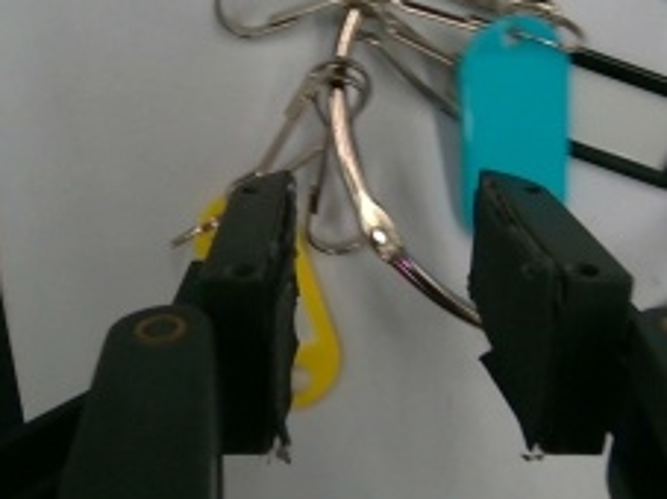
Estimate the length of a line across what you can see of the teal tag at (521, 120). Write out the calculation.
Real size ≈ 2.1 cm
Endpoints: (462, 120), (568, 120)
Size in the image = 568 - 462 = 106 px
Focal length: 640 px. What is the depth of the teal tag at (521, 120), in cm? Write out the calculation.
Depth = focal length · real size / size in the image = 640 · 2.1 / 106 = 12.7 cm
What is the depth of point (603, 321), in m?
0.071
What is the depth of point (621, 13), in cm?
13.5
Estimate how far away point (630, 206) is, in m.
0.137
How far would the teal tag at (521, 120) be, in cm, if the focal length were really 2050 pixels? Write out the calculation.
Depth = focal length · real size / size in the image = 2050 · 2.1 / 106 = 40.6 cm
